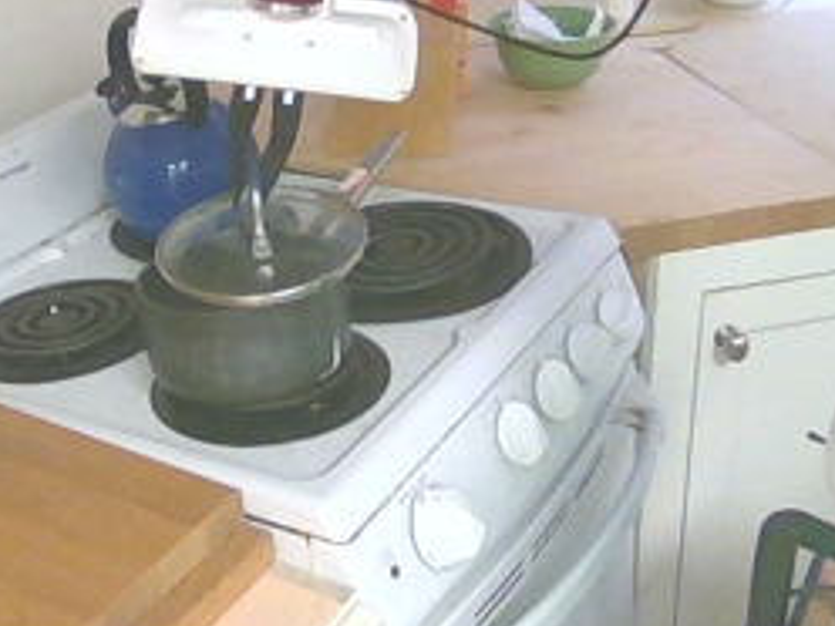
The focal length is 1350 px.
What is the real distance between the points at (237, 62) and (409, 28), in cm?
12.1
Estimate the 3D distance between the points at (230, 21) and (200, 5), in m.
0.024
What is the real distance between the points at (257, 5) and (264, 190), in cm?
14.2
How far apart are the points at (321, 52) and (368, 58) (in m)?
0.033
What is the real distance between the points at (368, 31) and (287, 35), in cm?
5.6
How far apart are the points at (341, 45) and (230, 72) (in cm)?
7.9
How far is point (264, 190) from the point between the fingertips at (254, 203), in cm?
2.0
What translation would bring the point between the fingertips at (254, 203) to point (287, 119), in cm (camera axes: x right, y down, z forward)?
2.4, -6.0, -3.6
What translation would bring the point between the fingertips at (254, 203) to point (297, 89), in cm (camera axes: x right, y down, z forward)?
3.1, -8.0, -5.1
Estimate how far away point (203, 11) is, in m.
0.927
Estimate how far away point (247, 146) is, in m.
0.970
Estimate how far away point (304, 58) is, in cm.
93.9
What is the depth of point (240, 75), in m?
0.942
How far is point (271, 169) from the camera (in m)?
0.978
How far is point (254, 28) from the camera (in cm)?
93.3
